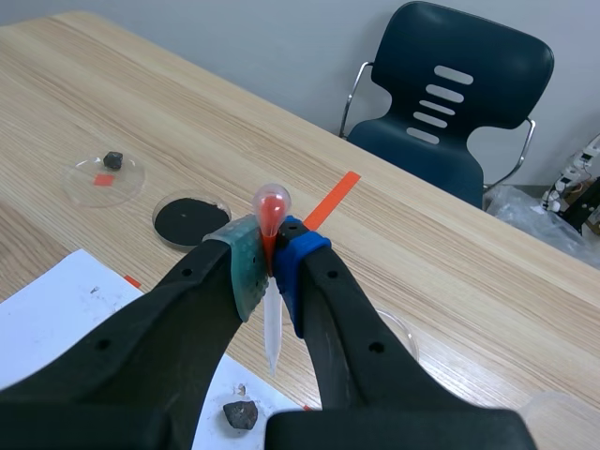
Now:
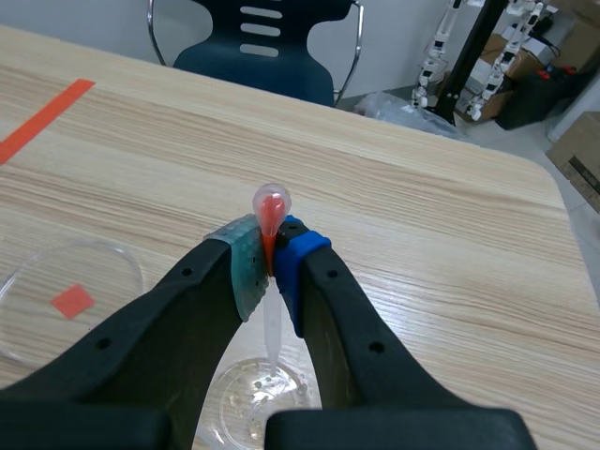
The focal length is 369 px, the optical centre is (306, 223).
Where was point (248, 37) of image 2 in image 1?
[417, 123]
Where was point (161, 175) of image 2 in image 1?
[412, 265]
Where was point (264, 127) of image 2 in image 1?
[480, 242]
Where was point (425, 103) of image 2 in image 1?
[557, 208]
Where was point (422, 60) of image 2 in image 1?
[563, 167]
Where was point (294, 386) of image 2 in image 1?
out of view
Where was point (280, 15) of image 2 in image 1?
[453, 113]
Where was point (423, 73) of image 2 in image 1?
[561, 179]
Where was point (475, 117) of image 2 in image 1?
out of view
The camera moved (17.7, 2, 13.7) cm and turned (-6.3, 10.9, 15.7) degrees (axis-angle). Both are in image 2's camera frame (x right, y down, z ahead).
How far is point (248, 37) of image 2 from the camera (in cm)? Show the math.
In image 1: (417, 123)
Lens distortion: small
Without the rotation = (417, 123) rotated by (6.3, -10.9, -15.7) degrees = (311, 65)
Shift in x = 311 - 248 = 63 px
Pixels from centre = 311 - 306 = 5 px
Depth = (focal length * move right - pixels from centre * move ahead) / shift = (369 * 17.7 - 5 * 13.7) / 63 = (6531.3 - 68.5) / 63 = 6462.8 / 63 = 102.6 cm
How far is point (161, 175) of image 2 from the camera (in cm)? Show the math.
In image 1: (412, 265)
Lens distortion: small
Without the rotation = (412, 265) rotated by (6.3, -10.9, -15.7) degrees = (341, 204)
Shift in x = 341 - 161 = 180 px
Pixels from centre = 341 - 306 = 35 px
Depth = (focal length * move right - pixels from centre * move ahead) / shift = (369 * 17.7 - 35 * 13.7) / 180 = (6531.3 - 479.5) / 180 = 6051.8 / 180 = 33.6 cm
